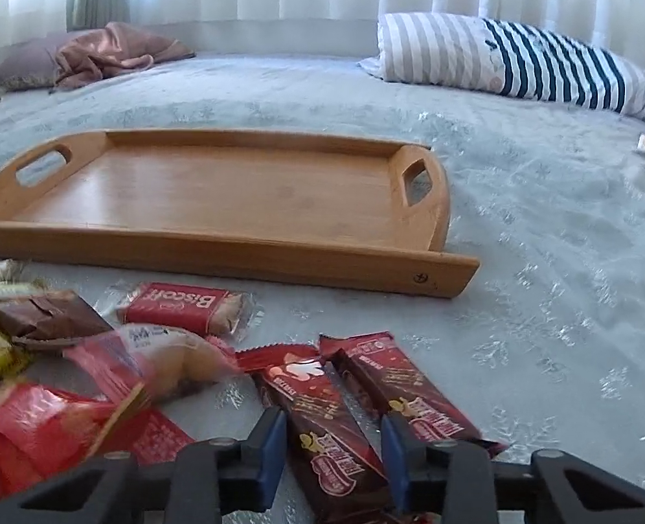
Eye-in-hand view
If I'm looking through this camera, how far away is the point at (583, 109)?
Looks like 1.086 meters.
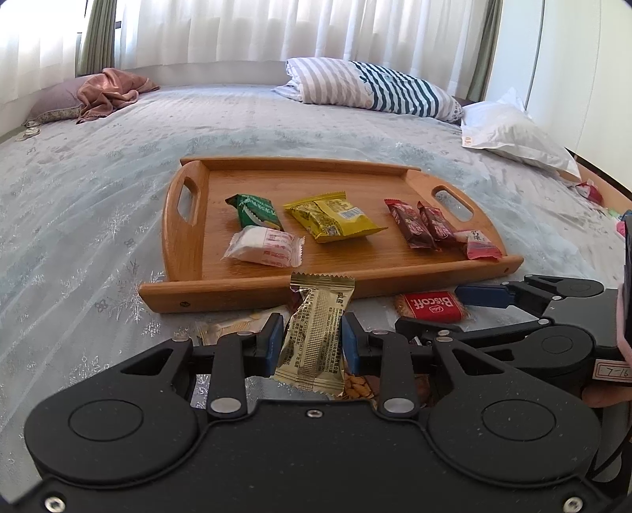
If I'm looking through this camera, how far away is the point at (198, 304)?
Looks like 0.187 meters.
